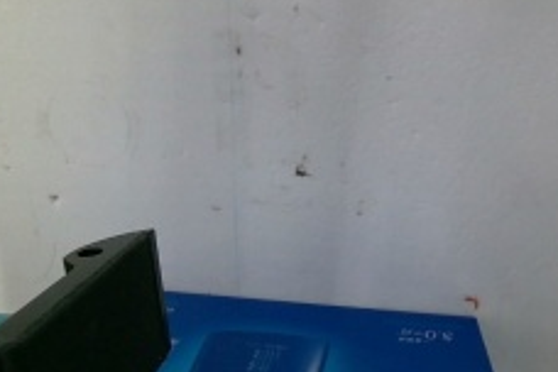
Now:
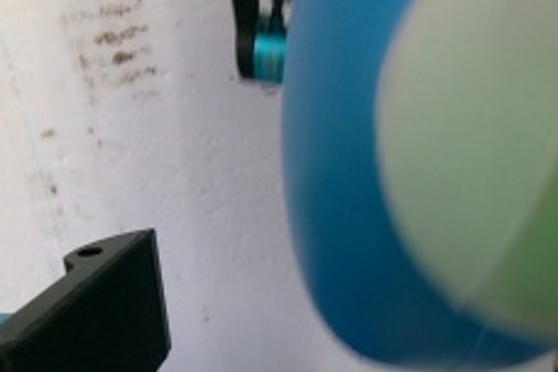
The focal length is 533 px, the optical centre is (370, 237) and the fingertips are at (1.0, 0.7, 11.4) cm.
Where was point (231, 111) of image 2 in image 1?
out of view
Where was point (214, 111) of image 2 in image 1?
out of view
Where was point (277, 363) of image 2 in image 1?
[420, 270]
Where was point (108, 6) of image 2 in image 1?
out of view
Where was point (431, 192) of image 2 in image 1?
out of view
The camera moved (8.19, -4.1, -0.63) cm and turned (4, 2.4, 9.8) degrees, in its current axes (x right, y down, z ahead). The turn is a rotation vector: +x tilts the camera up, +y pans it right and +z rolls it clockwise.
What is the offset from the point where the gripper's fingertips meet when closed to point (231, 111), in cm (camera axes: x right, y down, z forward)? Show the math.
Match in image 1: out of view, so can't triangulate
Estimated depth ≈ 30.0 cm
Right of the camera = (x - centre x) · depth / focal length = (231 - 370) · 30.0 / 533 = -7.8 cm
Down from the camera = (y - centre y) · depth / focal length = (111 - 237) · 30.0 / 533 = -7.1 cm
Offset = (right, down, depth) - fingertips = (-7.8, -7.1, 30.0) - (1.0, 0.7, 11.4) = (-8.8, -7.8, 18.6) cm
Would the fingertips close on that exact spot? no
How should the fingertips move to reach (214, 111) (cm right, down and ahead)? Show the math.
Match in image 1: out of view, so can't triangulate
Estimated depth ≈ 29.9 cm
Right of the camera = (x - centre x) · depth / focal length = (214 - 370) · 29.9 / 533 = -8.8 cm
Down from the camera = (y - centre y) · depth / focal length = (111 - 237) · 29.9 / 533 = -7.1 cm
Offset = (right, down, depth) - fingertips = (-8.8, -7.1, 29.9) - (1.0, 0.7, 11.4) = (-9.8, -7.8, 18.5) cm
Would the fingertips close on that exact spot? no
